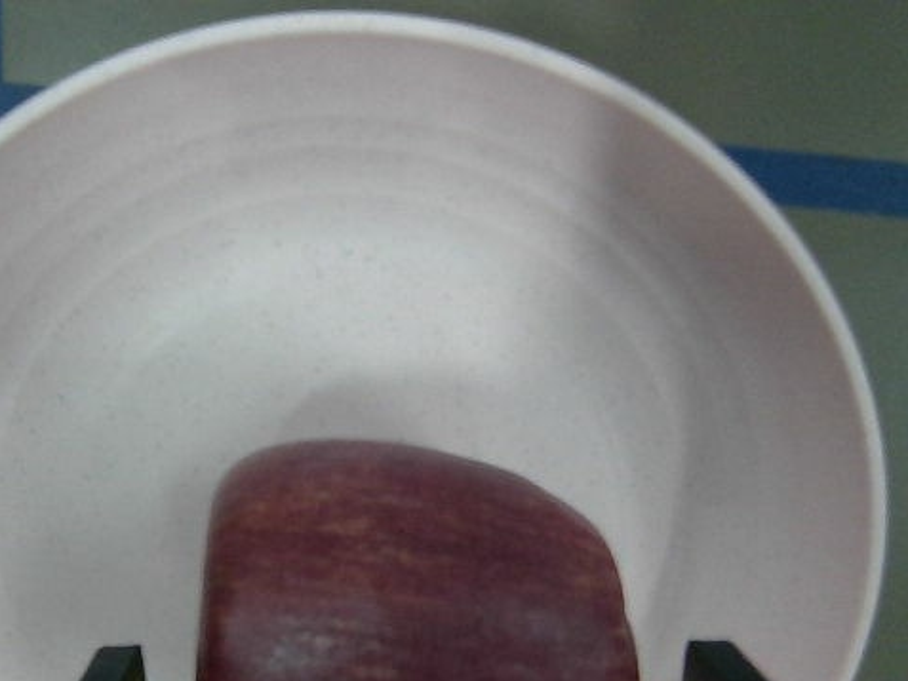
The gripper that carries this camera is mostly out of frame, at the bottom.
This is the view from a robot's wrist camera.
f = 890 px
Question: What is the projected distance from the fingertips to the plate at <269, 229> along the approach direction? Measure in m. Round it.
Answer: 0.02 m

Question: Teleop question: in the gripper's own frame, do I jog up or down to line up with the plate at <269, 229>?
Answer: up

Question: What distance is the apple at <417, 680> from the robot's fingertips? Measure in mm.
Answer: 48 mm

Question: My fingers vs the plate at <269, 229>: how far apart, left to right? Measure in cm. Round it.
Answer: left 3 cm

